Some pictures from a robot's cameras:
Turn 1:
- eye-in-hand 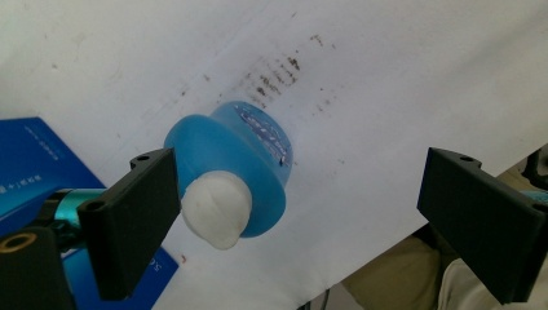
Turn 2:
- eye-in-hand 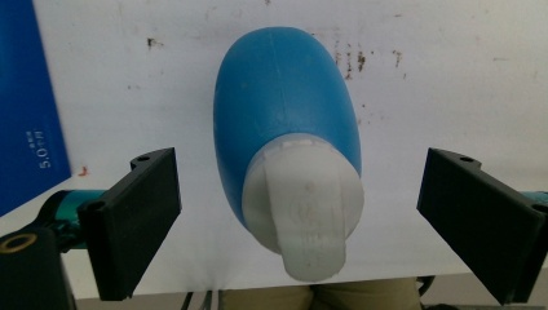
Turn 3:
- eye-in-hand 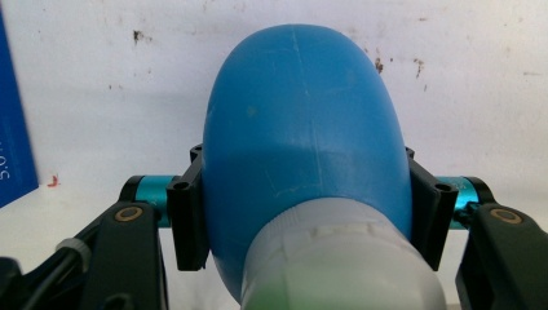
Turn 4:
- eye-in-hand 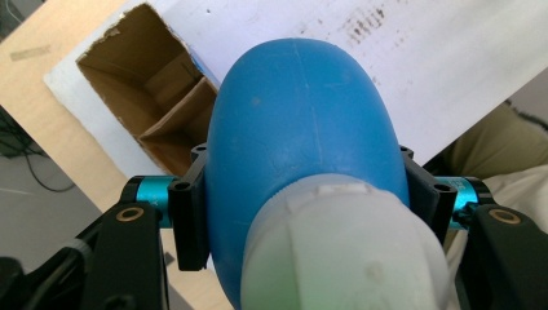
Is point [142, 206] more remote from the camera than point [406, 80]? No
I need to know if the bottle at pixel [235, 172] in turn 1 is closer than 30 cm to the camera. Yes
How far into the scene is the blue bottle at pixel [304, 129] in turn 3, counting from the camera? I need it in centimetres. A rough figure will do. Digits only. 8
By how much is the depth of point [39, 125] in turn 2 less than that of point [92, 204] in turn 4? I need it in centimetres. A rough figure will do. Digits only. 88
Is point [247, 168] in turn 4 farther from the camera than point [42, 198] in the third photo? No
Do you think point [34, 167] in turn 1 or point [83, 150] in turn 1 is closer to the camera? point [34, 167] in turn 1
